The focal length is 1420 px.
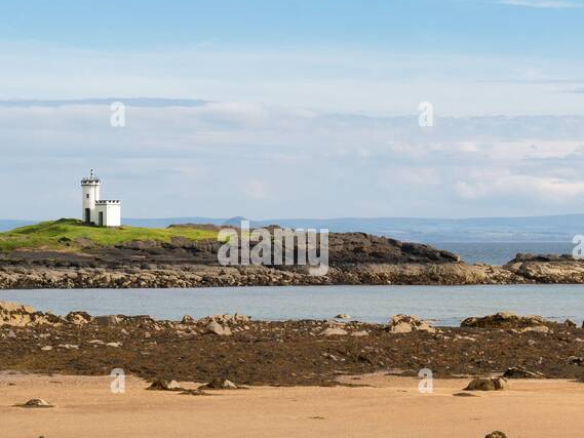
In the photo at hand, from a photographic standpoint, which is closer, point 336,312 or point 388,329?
point 388,329

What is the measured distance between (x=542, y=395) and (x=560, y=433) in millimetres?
5843

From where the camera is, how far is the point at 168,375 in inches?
1171

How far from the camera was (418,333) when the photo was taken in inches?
1569

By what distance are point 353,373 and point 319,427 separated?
1017 centimetres

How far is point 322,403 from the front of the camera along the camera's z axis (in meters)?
24.3

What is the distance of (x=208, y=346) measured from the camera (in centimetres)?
3613

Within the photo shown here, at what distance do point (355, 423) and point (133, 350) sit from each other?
1428 centimetres

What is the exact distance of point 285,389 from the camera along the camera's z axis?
2732 centimetres

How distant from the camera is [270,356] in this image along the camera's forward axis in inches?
1310

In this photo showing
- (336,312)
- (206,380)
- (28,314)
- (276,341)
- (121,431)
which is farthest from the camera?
(336,312)

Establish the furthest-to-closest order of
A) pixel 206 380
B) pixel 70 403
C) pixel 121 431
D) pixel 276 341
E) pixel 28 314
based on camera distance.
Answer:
pixel 28 314 > pixel 276 341 > pixel 206 380 > pixel 70 403 > pixel 121 431

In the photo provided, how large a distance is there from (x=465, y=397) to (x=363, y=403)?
2152mm

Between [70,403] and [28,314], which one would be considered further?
[28,314]

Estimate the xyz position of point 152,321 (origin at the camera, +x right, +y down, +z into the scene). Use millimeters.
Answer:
(-4426, 3254, 44897)

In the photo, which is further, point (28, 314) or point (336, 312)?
point (336, 312)

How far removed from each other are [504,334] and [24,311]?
50.5 ft

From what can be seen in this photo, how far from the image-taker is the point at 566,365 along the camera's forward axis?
32.4 metres

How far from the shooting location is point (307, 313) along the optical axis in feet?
212

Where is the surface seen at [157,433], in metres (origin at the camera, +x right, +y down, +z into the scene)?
(-1.88, 3.00, 19.70)

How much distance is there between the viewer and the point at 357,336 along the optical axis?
38878mm

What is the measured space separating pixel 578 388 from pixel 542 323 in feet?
55.6

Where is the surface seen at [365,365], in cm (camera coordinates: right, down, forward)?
(168, 334, 3220)
